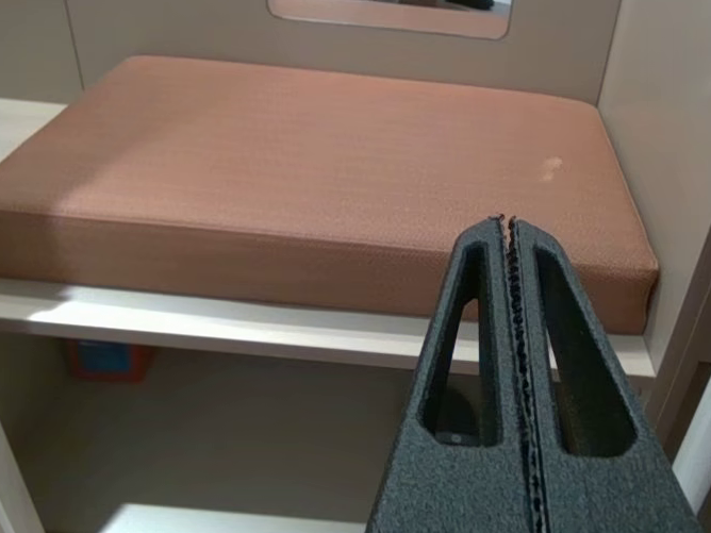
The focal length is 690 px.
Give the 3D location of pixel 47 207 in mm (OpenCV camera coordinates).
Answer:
(-290, -55, 691)

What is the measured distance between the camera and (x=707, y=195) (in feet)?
1.760

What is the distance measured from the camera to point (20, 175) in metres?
0.730

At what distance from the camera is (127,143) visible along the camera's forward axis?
79.4cm

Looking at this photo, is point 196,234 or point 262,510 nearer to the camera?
point 196,234

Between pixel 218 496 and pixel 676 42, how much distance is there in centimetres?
78.6

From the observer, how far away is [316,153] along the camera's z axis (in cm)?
79.3

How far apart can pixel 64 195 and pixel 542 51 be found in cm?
64.8

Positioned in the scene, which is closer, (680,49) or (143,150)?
(680,49)

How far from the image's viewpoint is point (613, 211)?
710 millimetres

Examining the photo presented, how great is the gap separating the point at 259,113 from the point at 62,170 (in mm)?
243

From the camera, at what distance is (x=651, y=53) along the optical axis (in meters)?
0.734

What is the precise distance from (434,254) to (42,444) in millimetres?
672

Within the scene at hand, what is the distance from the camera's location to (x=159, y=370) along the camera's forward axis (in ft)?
3.617

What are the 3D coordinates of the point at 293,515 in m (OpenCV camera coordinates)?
(-0.081, 0.331, 0.923)

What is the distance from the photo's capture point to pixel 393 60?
100.1 centimetres

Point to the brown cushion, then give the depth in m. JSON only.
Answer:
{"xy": [307, 168], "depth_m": 0.762}

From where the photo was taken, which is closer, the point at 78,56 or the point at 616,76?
the point at 616,76
